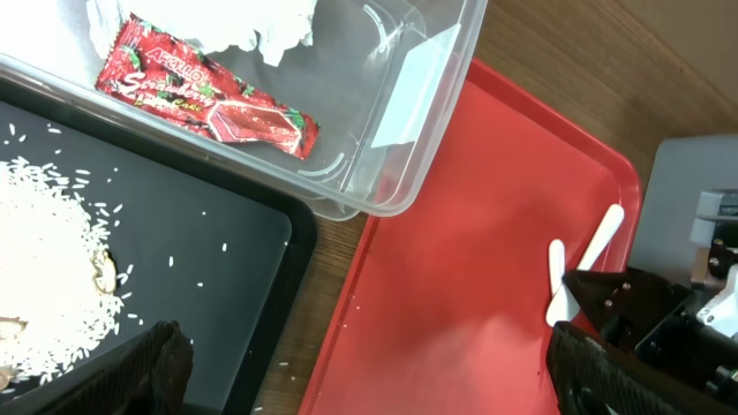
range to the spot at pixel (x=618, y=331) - 29.4 centimeters
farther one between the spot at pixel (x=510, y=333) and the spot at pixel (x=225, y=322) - the spot at pixel (x=510, y=333)
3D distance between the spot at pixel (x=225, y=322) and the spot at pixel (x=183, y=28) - 19.7 centimeters
